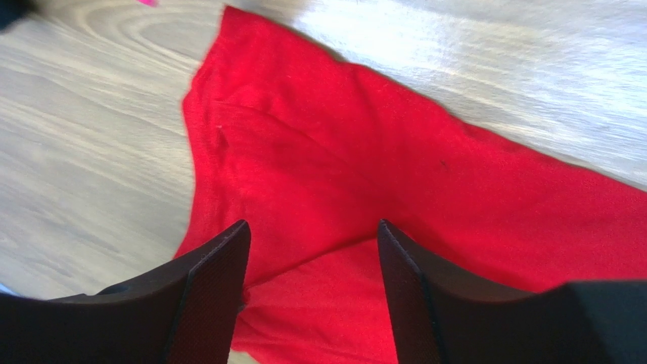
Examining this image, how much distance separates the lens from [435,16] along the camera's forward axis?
0.160 meters

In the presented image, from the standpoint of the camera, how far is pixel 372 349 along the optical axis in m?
0.227

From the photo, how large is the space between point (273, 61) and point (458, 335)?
0.586 ft

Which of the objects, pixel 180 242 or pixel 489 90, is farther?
pixel 180 242

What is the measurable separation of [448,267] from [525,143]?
0.354 feet

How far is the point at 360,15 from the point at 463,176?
101 millimetres

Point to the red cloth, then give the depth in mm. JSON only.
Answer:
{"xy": [396, 182], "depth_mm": 193}

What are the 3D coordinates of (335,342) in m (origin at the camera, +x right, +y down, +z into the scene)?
(0.008, 0.114, 0.236)

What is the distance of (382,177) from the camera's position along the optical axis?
7.67 inches

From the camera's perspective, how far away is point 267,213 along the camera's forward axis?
234mm

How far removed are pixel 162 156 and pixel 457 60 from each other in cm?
22.4

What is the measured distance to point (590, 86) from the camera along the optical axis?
0.145 meters

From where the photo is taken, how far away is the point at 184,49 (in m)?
0.222

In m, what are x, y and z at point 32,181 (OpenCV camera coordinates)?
(-0.318, -0.002, 0.356)

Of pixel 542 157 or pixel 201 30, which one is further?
pixel 201 30

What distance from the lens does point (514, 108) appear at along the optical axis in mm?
159

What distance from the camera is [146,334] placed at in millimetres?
63

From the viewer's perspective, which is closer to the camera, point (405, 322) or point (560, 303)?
point (560, 303)
